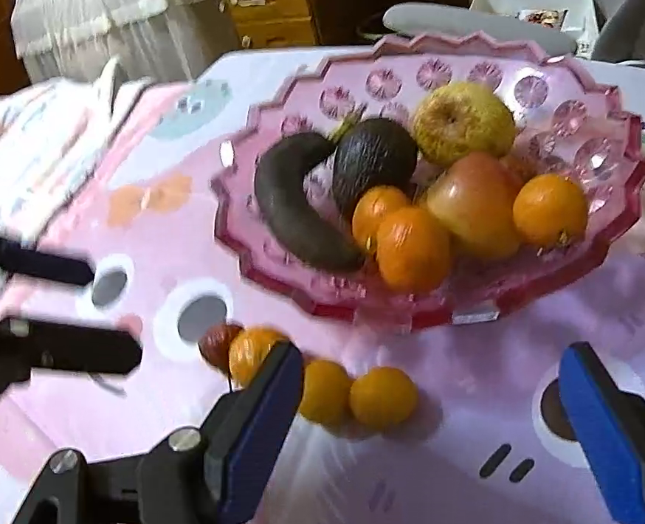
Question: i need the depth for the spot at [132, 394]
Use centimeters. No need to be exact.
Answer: 29 cm.

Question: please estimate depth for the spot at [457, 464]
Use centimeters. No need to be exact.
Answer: 21 cm.

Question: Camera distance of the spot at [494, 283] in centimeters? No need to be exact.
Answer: 22 cm.

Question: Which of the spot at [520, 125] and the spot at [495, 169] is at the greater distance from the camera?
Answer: The spot at [520, 125].

